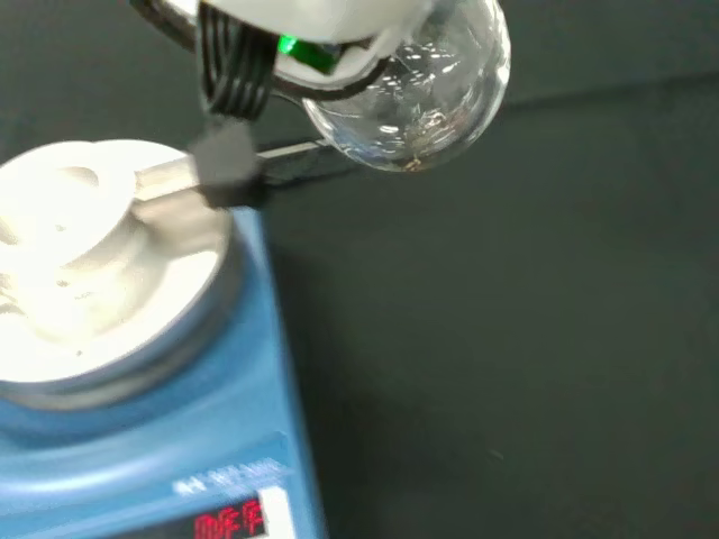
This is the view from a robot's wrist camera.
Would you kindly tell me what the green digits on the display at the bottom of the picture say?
The characters on the display are actually red rather than green, and they appear to read "OFF".
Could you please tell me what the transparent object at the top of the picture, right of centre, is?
A clear, rounded glass vessel
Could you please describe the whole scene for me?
A blue device with a round, pale top and a lit display sits at the left on a dark surface, with a white object resting on it. At the top, a clear rounded glass vessel is next to a white piece and a black ribbed part. Much of the right side is empty dark surface.
Identify whichever of the plate located at (x=91, y=261) and point (x=60, y=137) lies farther from the camera.
Point (x=60, y=137)
Could you estimate how far point (x=19, y=252) is from the camera (centimetres)?
Around 28.9 centimeters
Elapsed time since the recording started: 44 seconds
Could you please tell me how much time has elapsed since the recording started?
44 seconds have elapsed since the recording started.
